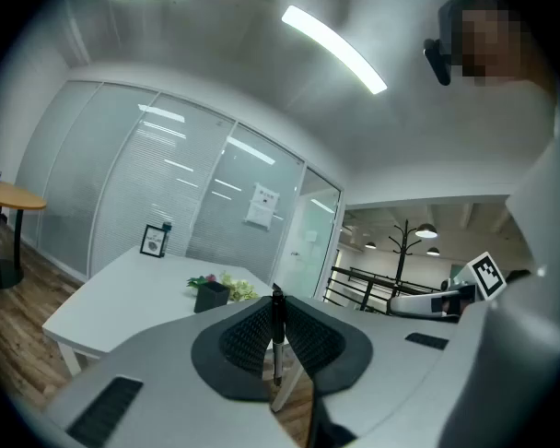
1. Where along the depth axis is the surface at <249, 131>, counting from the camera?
159 centimeters
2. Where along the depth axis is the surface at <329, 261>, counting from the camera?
219 centimeters
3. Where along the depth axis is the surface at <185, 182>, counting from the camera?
126 centimeters
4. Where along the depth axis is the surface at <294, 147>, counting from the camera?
193 centimeters
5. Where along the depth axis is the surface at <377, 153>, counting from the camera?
217 centimeters
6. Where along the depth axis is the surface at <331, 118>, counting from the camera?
195 centimeters
